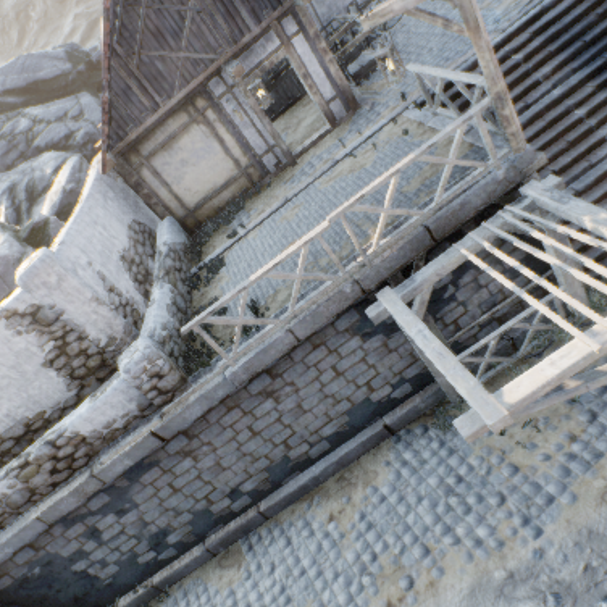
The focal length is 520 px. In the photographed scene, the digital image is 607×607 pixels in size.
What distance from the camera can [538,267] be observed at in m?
9.78

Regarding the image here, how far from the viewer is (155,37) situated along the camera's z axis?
37.5 feet

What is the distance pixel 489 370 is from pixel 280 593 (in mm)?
5794

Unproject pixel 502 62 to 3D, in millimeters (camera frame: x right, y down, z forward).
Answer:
(4335, -5258, 11874)

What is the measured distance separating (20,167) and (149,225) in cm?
1361

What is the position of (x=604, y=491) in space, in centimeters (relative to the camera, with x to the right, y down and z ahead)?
(440, 279, 774)

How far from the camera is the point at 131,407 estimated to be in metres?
9.20

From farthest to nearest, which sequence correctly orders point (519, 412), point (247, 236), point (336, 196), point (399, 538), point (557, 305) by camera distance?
1. point (247, 236)
2. point (336, 196)
3. point (557, 305)
4. point (399, 538)
5. point (519, 412)

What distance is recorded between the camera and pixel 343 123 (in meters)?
13.8

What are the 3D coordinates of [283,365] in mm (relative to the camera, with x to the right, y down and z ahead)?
(-394, 1171, 9488)

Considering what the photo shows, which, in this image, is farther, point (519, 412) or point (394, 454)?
point (394, 454)

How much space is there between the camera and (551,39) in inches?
460

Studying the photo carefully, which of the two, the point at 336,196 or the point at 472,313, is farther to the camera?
the point at 336,196

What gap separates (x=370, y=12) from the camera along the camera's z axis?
7.91 metres

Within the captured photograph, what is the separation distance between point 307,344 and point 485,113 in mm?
5019

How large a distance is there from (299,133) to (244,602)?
12.0 meters

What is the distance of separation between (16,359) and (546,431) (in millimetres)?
9365

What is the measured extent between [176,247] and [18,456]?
5864 millimetres

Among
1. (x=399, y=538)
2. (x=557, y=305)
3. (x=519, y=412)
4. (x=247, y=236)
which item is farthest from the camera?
(x=247, y=236)

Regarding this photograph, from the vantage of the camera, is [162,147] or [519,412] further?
[162,147]

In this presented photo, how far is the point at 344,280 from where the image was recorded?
8989mm

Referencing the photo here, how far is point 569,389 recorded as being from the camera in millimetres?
6330

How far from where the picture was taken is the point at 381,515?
9311mm
